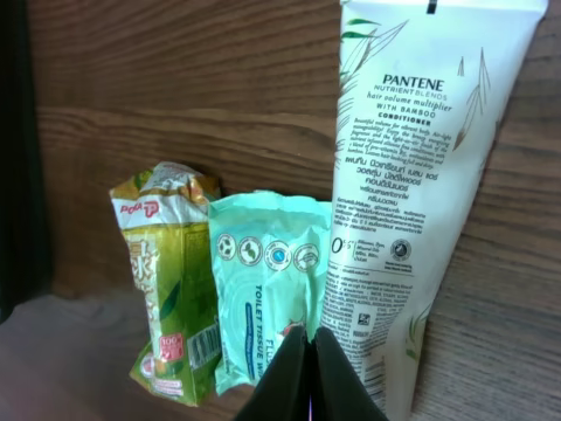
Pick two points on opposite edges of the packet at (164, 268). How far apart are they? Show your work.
True size ≈ 13.9 cm
Opposite edges: (163, 163), (167, 396)
Size in the image = √((167 - 163)² + (396 - 163)²) = 233 px
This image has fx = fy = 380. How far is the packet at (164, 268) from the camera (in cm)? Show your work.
Distance from the camera = focal length · true size / size in the image = 380 · 13.9 / 233 = 22.7 cm
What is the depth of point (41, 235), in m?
0.346
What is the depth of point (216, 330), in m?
0.227
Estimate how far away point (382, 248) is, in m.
0.143
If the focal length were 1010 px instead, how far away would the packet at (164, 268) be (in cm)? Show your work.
Distance from the camera = focal length · true size / size in the image = 1010 · 13.9 / 233 = 60.3 cm
